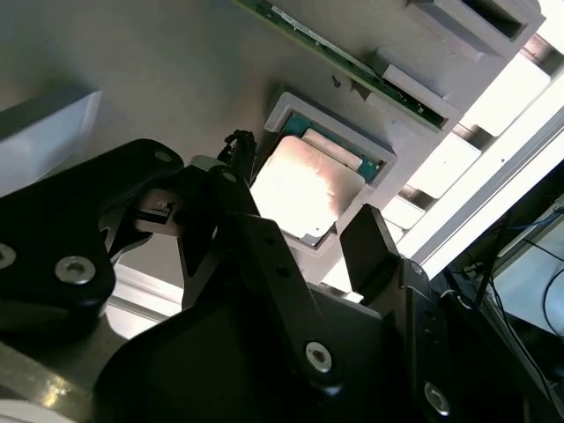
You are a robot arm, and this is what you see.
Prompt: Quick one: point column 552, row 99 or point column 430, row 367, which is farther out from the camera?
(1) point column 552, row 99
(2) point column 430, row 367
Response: 1

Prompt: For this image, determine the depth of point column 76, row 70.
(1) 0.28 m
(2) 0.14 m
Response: 2

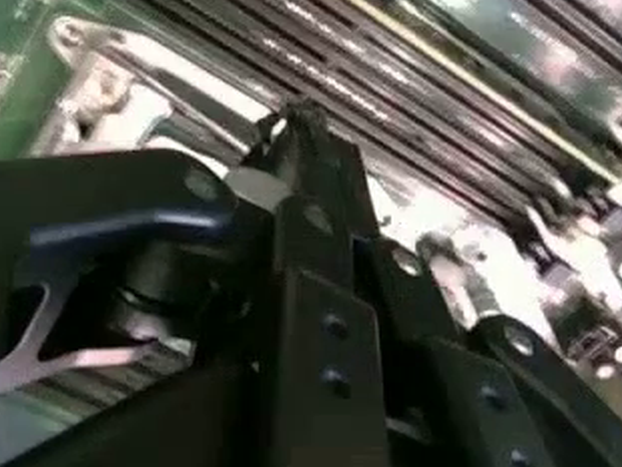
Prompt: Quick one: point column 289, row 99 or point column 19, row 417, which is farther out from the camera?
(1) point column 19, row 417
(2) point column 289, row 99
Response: 1

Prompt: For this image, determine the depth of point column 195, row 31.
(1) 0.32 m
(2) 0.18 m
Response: 2

